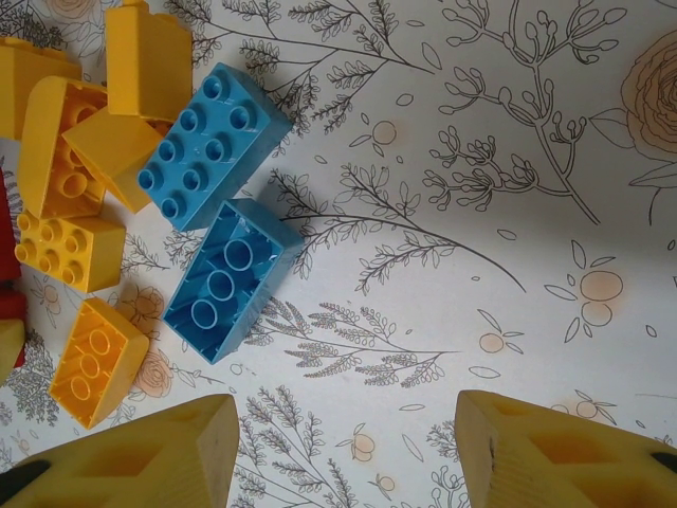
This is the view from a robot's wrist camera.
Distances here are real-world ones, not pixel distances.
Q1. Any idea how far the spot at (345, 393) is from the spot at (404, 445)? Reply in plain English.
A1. A straight line from the spot at (345, 393) to the spot at (404, 445) would be 3.3 centimetres long.

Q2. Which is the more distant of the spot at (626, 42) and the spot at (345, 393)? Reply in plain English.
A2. When the spot at (626, 42) and the spot at (345, 393) are compared by camera distance, the farther is the spot at (345, 393).

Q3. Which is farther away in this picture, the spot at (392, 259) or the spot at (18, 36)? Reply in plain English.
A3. Comparing the spot at (392, 259) with the spot at (18, 36), the object at greater depth is the spot at (18, 36).

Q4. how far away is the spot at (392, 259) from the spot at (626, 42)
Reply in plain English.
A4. Going straight from the spot at (626, 42) to the spot at (392, 259) covers 10.4 centimetres.

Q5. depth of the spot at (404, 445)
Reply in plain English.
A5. Measured from the camera, the spot at (404, 445) is 17.6 centimetres away.

